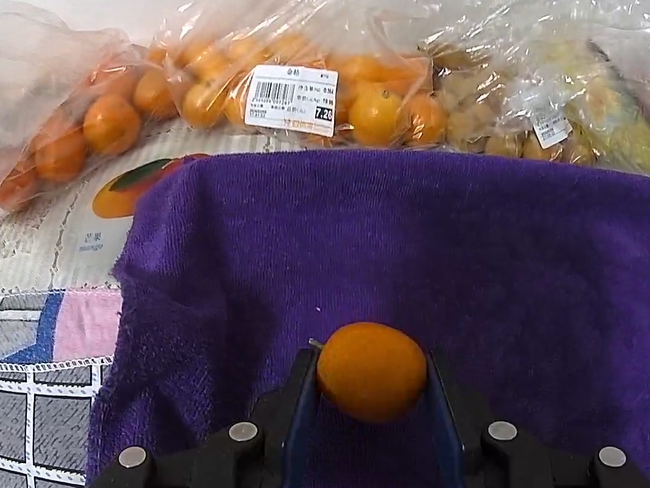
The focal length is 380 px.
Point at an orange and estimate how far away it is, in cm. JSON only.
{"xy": [372, 371], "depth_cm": 10.0}
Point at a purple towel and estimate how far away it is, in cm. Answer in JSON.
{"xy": [561, 283], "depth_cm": 16.9}
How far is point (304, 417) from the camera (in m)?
0.09
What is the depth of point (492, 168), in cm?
16.3
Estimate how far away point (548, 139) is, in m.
0.20
